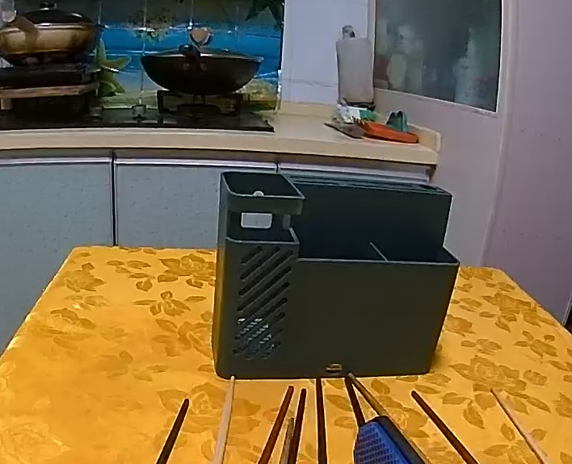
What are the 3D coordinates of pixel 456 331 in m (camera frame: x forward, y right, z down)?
(0.545, 0.201, 0.106)

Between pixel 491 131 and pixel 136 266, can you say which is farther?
pixel 491 131

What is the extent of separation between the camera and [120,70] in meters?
1.48

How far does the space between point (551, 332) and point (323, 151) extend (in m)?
0.67

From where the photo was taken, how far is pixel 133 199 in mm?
1073

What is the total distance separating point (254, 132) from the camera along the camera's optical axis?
111.4 cm

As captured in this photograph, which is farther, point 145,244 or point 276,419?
point 145,244

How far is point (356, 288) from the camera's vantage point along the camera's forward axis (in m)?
0.41

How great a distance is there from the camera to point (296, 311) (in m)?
0.40

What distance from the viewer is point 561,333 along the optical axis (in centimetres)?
57.1

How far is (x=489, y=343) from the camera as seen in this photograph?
0.53 m

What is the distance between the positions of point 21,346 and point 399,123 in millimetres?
1065

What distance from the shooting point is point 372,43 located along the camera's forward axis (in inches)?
62.19

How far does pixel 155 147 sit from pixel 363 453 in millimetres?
1013

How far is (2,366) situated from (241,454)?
0.23 metres

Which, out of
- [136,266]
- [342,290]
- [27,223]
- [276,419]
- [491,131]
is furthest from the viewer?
[27,223]

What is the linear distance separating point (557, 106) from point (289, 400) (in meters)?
0.85

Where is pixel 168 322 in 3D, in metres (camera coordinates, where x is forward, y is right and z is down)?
(0.490, -0.118, 0.092)

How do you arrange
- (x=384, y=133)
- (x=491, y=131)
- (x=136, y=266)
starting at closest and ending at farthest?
(x=136, y=266), (x=491, y=131), (x=384, y=133)

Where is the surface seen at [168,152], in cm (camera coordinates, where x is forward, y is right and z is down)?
(106.0, -25.1, -17.5)

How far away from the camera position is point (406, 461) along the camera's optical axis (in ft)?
0.31

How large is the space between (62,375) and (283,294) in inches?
7.84

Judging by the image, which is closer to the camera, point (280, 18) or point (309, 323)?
point (309, 323)
